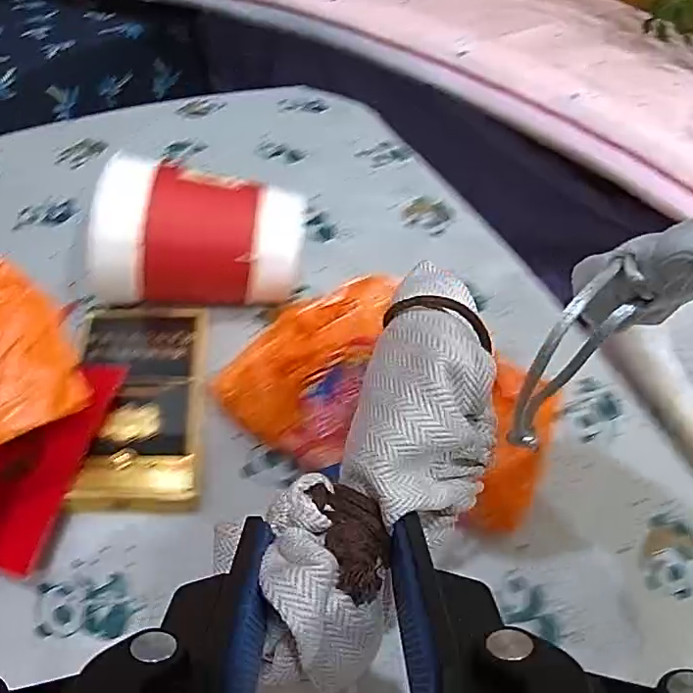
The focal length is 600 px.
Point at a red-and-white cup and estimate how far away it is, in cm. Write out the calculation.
Pixel: (196, 229)
Edge pixels: (184, 307), (202, 173)
Size in the image = √((202 − 184)² + (307 − 173)²) = 135 px
Real size ≈ 5.9 cm
Distance = focal length × real size ÷ size in the image = 600 × 5.9 ÷ 135 = 26.2 cm
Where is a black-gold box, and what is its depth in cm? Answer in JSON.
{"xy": [146, 414], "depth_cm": 22.1}
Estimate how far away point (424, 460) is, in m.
0.125
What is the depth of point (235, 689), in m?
0.073
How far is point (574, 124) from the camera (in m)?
0.410
